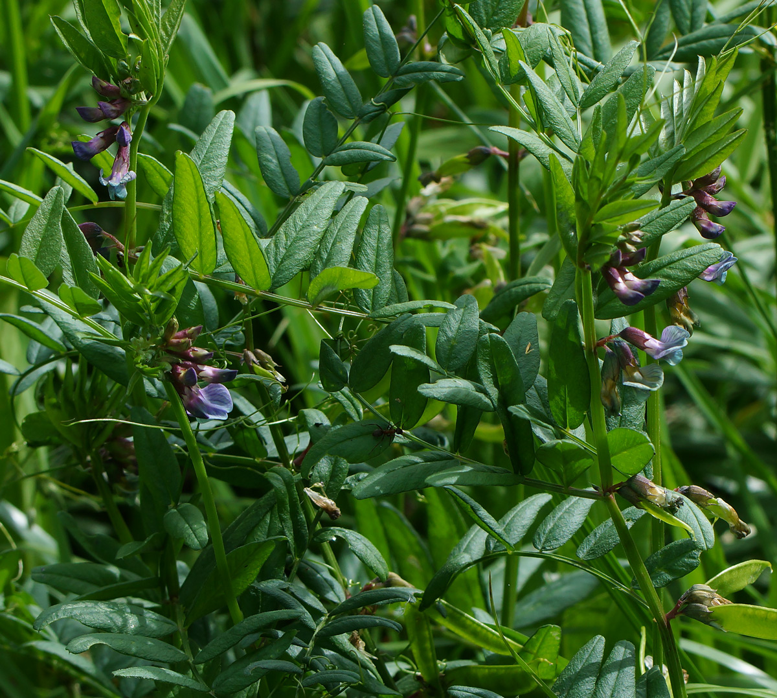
The surface at (403, 72) has a depth from the camera of 11.2 inches.
The light green leaf at (193, 215) sits 9.3 inches from the camera.
The range from the camera to the flower cluster at (109, 137) is 9.8 inches.
distance from the flower cluster at (109, 137) to the dark green leaf at (110, 618) is roughly 3.9 inches
Seen from the camera, the hairy stem at (206, 502) lies at a depth of 9.3 inches.
Going straight from the light green leaf at (193, 215) to the green stem at (607, 482) covers 3.8 inches.
From the lens, the dark green leaf at (110, 618) is about 9.7 inches away.
